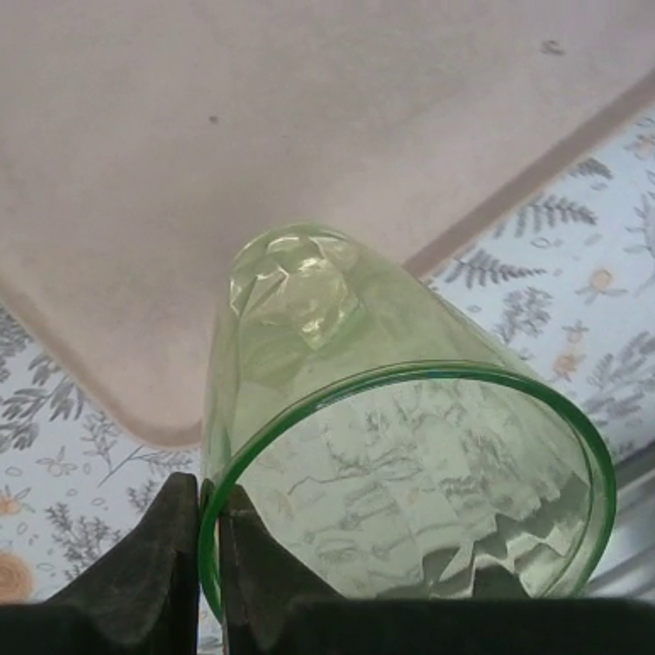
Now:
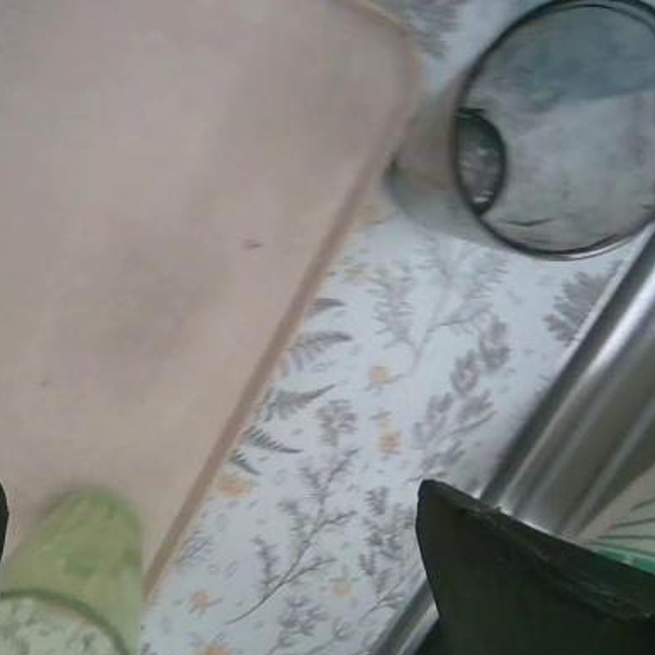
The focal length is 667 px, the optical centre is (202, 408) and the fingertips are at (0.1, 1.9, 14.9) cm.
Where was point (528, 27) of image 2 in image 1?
out of view
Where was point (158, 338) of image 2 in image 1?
[379, 120]
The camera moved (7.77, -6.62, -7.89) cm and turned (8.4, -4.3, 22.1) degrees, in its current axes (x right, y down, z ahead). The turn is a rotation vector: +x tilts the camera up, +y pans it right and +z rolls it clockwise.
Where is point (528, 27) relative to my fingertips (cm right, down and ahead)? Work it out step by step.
In image 1: out of view, so can't triangulate
Depth ≈ 21.6 cm
Right of the camera ≈ 10.7 cm
Down from the camera ≈ -12.5 cm
Offset = (right, down, depth) − fingertips = (10.7, -12.5, 21.6) − (0.1, 1.9, 14.9) = (10.6, -14.4, 6.7) cm
Would the fingertips close on that exact spot? no
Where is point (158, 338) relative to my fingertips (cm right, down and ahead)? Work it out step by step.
In image 1: (379, 120)
Lens distortion: small
Without the rotation = (379, 120) rotated by (-8.4, 4.3, -22.1) degrees = (321, 172)
Parallax in y = 172 − 338 = -166 px
Pixels from centre = 172 − 408 = -236 px
Depth = (focal length × move down − pixels from centre × move ahead) / parallax = (667 × (-6.62) − (-236) × (-7.89)) / (-166) = (-4415.54 − 1862.04) / (-166) = -6277.58 / (-166) = 37.8 cm
Right of the camera = (x − centre x) × depth / focal length = (158 − 202) × 37.8 / 667 = -2.5 cm
Down from the camera = (y − centre y) × depth / focal length = (338 − 408) × 37.8 / 667 = -4.0 cm
Offset = (right, down, depth) − fingertips = (-2.5, -4.0, 37.8) − (0.1, 1.9, 14.9) = (-2.6, -5.9, 22.9) cm
Would the fingertips close on that exact spot? no
